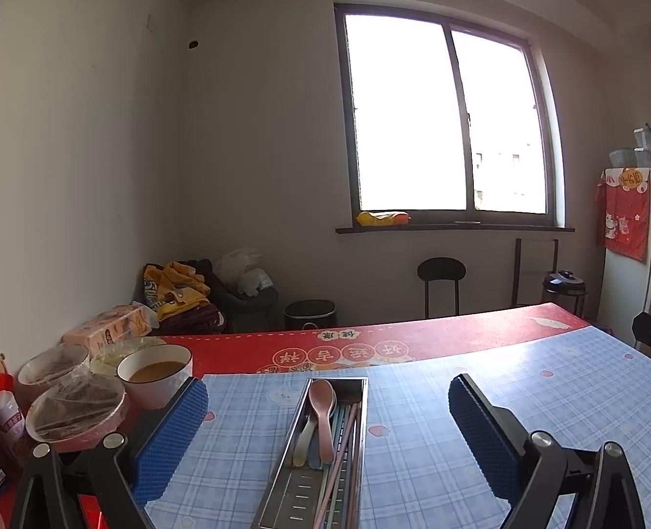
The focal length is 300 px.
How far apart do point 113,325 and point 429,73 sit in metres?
1.905

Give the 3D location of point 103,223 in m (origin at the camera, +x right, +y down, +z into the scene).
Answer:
(-0.708, -0.150, 0.766)

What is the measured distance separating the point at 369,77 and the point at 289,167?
0.719 metres

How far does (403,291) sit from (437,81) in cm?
125.3

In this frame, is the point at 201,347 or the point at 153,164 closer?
the point at 201,347

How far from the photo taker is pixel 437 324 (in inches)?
28.53

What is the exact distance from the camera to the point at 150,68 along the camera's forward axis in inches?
37.20

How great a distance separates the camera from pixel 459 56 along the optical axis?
1416 mm

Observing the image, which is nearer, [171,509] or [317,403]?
[171,509]

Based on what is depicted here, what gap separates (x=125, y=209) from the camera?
35.04 inches

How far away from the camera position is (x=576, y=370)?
0.403 metres

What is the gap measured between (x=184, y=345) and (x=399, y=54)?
70.61 inches

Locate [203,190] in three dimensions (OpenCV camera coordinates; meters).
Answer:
(-0.594, -0.374, 1.360)

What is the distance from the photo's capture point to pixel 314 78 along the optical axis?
1315mm

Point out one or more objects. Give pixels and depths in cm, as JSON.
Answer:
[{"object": "blue checked tablecloth", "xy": [426, 494], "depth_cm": 24.4}, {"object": "pink spoon", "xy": [322, 408], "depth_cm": 38.6}, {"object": "long steel utensil tray", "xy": [280, 513], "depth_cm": 23.4}]

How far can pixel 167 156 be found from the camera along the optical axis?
119.9 cm

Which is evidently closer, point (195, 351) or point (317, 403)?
point (317, 403)

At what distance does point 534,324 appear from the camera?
2.102ft
